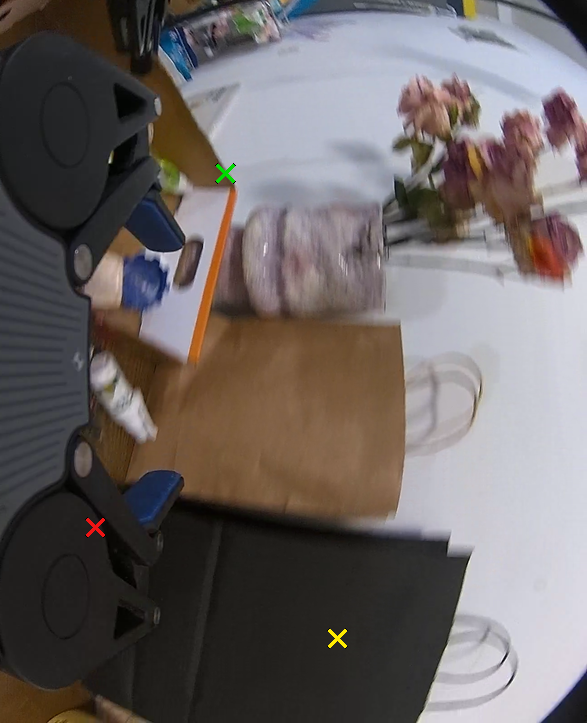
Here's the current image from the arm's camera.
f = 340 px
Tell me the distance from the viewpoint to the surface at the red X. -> ~5.7 centimetres
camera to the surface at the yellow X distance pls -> ~19.4 centimetres
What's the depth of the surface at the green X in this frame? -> ~35.4 centimetres
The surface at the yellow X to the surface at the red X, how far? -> ~24.8 centimetres
